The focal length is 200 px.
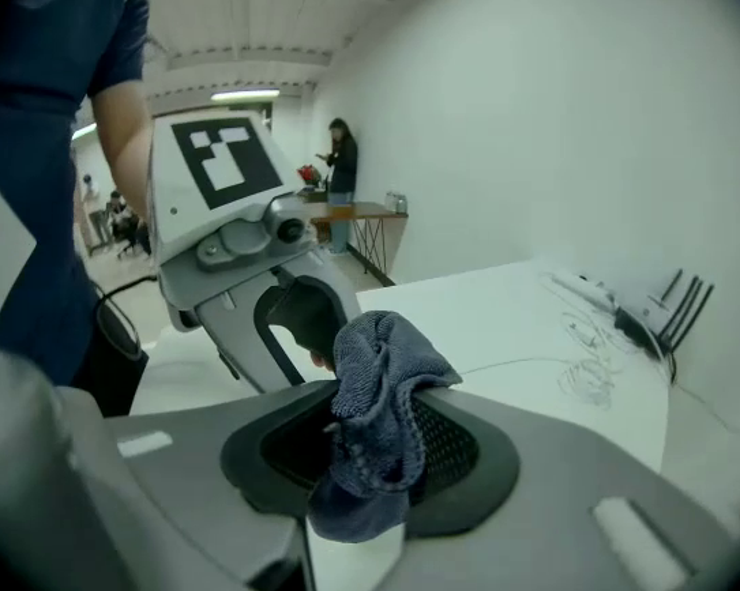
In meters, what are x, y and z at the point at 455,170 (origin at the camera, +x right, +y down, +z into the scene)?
(0.488, -0.705, 0.998)

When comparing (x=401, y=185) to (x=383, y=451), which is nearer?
(x=383, y=451)

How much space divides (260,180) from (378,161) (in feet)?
6.38

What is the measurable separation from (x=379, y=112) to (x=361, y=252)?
144.0cm

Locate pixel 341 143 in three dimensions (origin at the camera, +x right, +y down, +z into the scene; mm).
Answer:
(-323, -1661, 1917)

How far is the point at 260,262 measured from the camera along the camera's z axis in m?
0.12

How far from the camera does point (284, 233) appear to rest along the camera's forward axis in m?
0.12

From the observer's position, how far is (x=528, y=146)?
2.023 feet

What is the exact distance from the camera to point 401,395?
96 mm

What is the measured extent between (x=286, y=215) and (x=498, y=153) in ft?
3.65

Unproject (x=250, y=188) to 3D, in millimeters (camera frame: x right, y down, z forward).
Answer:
(-69, -61, 100)

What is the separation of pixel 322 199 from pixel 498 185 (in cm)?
225.7

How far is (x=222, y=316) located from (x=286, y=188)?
0.278 ft

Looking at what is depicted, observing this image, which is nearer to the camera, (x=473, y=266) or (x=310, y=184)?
(x=473, y=266)

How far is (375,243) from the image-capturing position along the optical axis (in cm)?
195.9

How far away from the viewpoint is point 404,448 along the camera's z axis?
3.61 inches

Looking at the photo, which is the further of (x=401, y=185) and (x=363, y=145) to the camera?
(x=363, y=145)

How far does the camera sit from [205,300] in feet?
0.31

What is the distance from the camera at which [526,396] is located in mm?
237

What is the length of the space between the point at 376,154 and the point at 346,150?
495 millimetres

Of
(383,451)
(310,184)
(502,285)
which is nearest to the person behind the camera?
(383,451)

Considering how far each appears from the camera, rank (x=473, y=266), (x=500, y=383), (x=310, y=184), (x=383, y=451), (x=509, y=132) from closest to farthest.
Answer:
(x=383, y=451) → (x=500, y=383) → (x=509, y=132) → (x=473, y=266) → (x=310, y=184)

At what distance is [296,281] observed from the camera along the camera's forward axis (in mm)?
137
